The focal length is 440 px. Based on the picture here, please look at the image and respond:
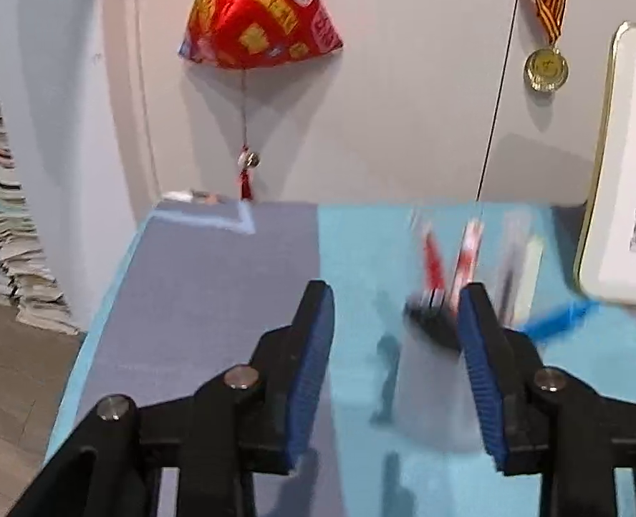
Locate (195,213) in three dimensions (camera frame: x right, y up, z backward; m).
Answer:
(-0.122, 0.041, -0.423)

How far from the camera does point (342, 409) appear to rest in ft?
0.871

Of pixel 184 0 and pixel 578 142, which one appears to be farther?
pixel 578 142

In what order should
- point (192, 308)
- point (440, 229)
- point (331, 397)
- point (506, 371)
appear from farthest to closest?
point (440, 229) → point (192, 308) → point (331, 397) → point (506, 371)

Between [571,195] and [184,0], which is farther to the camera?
[571,195]

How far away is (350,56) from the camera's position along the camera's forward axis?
53.2cm

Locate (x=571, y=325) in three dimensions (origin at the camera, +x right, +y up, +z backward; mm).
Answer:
(108, -33, -167)

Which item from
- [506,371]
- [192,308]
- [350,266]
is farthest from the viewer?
[350,266]

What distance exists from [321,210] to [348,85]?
22.9 cm

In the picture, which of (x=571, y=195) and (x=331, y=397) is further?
(x=571, y=195)

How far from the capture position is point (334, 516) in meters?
0.211

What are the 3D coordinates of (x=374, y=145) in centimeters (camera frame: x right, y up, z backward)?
(8.1, 16.4, -61.6)

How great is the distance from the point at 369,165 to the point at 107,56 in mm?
410

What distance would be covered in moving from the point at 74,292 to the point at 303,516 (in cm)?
73.4

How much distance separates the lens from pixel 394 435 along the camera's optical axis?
25.0 centimetres

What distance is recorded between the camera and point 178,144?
630 mm

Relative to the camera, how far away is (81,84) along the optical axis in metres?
0.509

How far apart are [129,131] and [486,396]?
63.7cm

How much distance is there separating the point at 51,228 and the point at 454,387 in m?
0.726

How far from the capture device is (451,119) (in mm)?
583

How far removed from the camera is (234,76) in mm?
559

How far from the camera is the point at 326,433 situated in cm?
25.2

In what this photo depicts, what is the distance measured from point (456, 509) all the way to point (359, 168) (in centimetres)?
51.4
